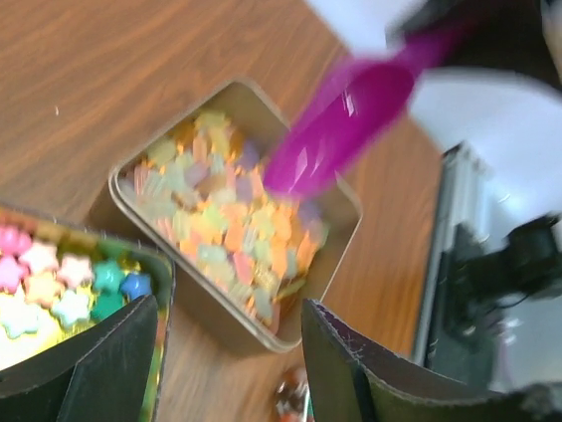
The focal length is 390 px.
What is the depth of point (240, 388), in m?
0.315
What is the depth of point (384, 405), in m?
0.061
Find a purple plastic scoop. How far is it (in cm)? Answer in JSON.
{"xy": [364, 94], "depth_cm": 23.7}
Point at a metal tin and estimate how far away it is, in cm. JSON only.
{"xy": [240, 99], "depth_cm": 36.9}
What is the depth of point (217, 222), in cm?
34.5
